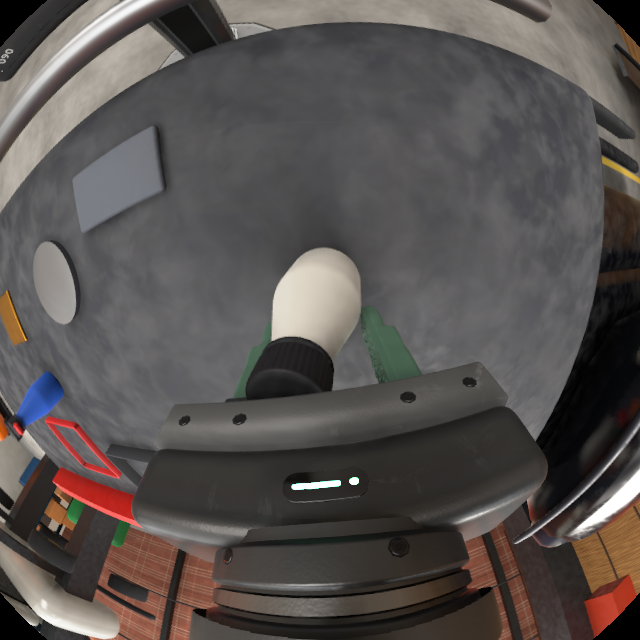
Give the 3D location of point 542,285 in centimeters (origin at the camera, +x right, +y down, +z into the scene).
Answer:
(23.3, -3.6, 19.2)

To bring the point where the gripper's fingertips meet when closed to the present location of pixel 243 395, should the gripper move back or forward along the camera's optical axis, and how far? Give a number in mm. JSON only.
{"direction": "back", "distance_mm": 65}

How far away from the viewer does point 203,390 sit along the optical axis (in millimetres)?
236

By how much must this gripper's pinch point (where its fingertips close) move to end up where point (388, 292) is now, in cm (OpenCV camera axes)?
(5.3, -2.6, 3.1)

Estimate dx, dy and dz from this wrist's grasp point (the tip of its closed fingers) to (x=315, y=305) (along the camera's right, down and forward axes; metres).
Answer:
(-0.004, -0.011, -0.053)

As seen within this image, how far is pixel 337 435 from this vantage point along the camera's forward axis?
6.1 centimetres

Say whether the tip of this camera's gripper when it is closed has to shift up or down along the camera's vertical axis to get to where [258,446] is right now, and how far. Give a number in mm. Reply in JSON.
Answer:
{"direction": "down", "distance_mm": 29}

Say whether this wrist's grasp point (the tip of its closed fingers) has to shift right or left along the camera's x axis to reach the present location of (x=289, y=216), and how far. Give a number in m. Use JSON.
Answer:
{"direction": "left", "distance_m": 0.023}

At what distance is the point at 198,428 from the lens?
0.068 m

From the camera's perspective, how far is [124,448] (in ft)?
0.962

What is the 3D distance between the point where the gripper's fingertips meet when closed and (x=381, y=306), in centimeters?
6.2

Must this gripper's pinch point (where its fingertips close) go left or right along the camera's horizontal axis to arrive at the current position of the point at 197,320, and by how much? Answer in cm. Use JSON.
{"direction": "left", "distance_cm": 10.8}

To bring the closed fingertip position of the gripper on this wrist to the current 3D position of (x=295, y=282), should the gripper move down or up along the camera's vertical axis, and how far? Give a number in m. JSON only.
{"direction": "up", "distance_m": 0.023}

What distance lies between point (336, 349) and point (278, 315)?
30mm

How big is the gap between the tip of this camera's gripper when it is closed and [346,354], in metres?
0.064

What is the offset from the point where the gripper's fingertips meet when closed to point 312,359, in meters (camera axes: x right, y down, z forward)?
(-0.004, 0.009, -0.079)

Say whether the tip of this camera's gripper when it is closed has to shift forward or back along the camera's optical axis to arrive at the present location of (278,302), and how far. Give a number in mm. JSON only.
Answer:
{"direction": "back", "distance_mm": 40}

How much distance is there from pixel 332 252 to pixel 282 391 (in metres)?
0.108

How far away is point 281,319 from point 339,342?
1.09 inches

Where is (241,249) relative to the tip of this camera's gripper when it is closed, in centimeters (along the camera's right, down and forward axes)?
(-6.0, -5.7, 1.4)
